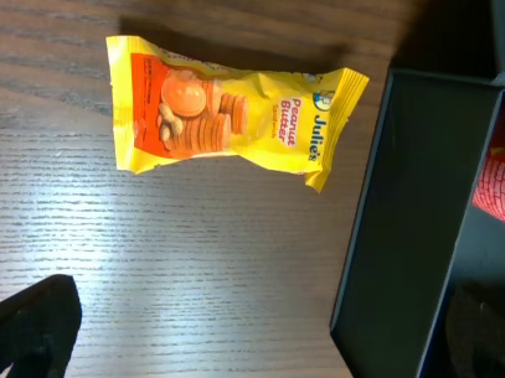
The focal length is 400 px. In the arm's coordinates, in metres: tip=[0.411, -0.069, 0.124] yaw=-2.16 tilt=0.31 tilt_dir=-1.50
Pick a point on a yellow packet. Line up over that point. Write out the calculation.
Yellow packet: at (199, 109)
Where the gripper would land: (197, 153)
Error right in the picture ≈ -0.001 m
Error up in the picture ≈ 0.029 m
Picture right, in the arm's axes = (cos(yaw), sin(yaw)) = (cos(-2.16), sin(-2.16)) = (-0.556, -0.831)
Picture up, in the arm's axes = (-sin(yaw), cos(yaw)) = (0.831, -0.556)
Move = error right × picture right + error up × picture up = -0.001 × (-0.556, -0.831) + 0.029 × (0.831, -0.556) = (0.025, -0.015) m
Target = tip + move = (0.411, -0.069) + (0.025, -0.015) = (0.436, -0.084) m
Distance to move = √(0.025² + (-0.015)²) = 0.029 m
Lined up before the move (within 0.02 m)? 0.029 ≥ 0.02, so no
